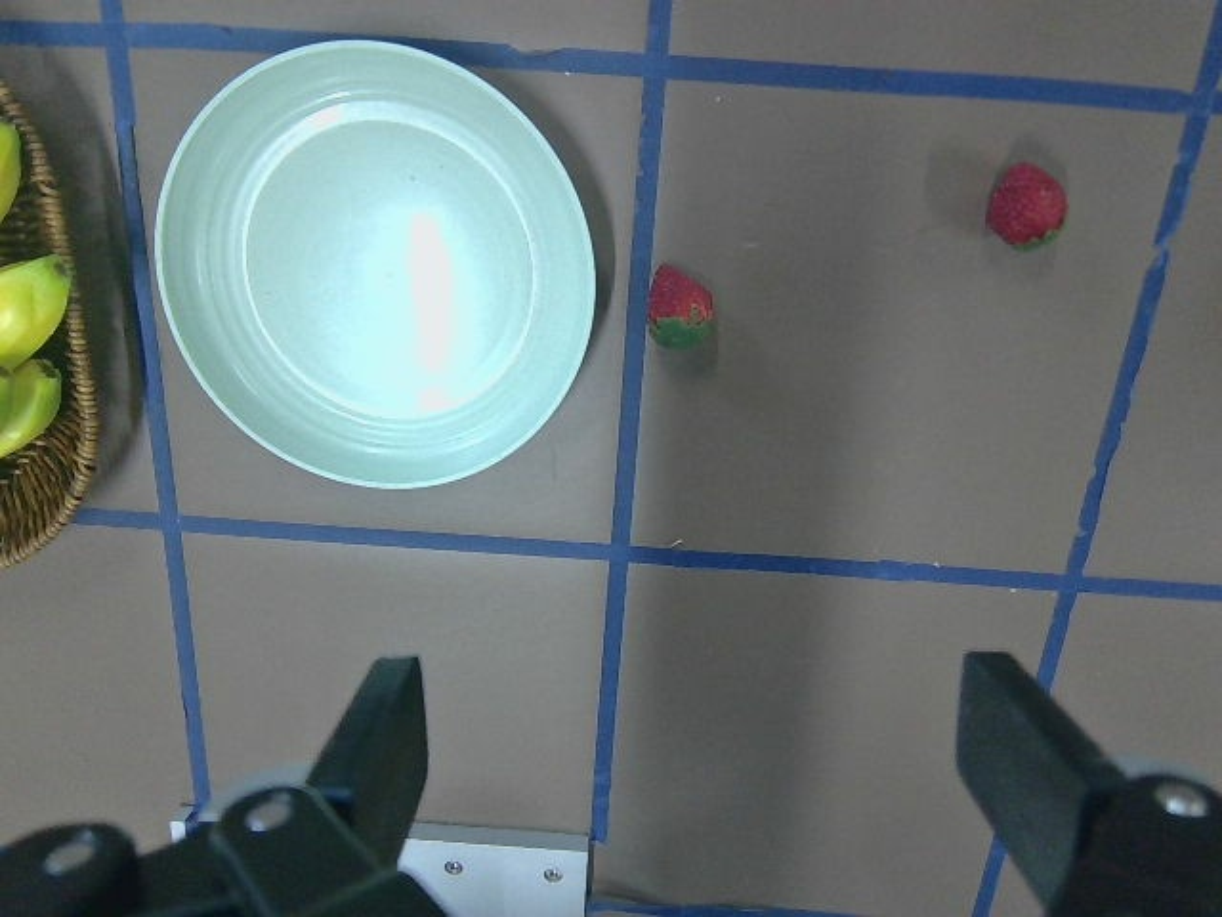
The plate measures 19.5 cm across.
